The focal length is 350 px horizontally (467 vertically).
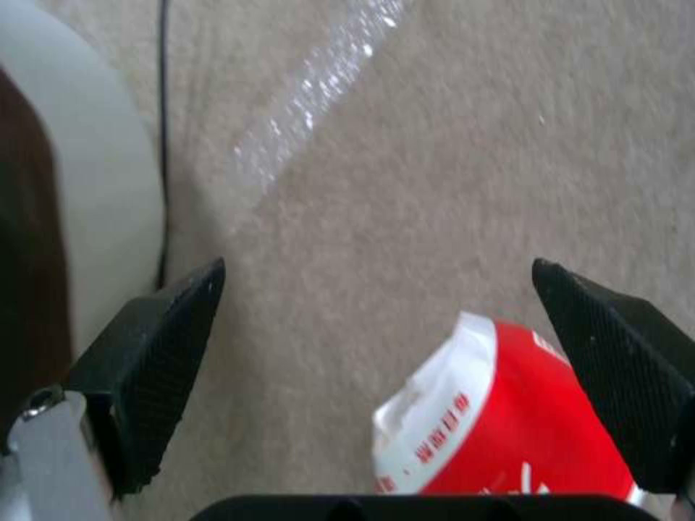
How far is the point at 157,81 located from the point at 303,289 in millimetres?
221

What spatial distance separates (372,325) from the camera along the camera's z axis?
9.99 inches

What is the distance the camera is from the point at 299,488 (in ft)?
0.826

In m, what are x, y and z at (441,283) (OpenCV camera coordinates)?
(0.063, 0.014, 0.245)

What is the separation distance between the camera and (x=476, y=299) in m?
0.238

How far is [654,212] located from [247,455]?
0.971ft

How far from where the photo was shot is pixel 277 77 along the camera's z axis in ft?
0.984

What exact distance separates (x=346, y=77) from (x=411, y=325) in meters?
0.152

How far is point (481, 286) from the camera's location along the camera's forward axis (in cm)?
23.8

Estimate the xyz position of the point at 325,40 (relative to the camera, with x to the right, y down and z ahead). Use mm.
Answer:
(-20, -132, 292)

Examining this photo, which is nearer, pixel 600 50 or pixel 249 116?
pixel 600 50

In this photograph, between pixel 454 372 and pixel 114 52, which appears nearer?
pixel 454 372

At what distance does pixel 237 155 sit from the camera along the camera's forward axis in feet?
0.986

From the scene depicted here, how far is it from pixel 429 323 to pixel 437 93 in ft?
0.409

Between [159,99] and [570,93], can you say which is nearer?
[570,93]

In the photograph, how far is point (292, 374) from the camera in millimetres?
264

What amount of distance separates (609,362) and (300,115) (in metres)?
0.250

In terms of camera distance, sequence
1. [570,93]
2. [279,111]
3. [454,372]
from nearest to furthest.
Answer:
1. [454,372]
2. [570,93]
3. [279,111]

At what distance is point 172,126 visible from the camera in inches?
12.85

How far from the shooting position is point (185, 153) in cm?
31.6

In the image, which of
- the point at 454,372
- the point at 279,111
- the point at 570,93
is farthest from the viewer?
the point at 279,111

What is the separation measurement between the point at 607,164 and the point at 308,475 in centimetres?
25.2

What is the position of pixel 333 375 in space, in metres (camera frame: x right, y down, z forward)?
(-0.012, 0.064, 0.256)
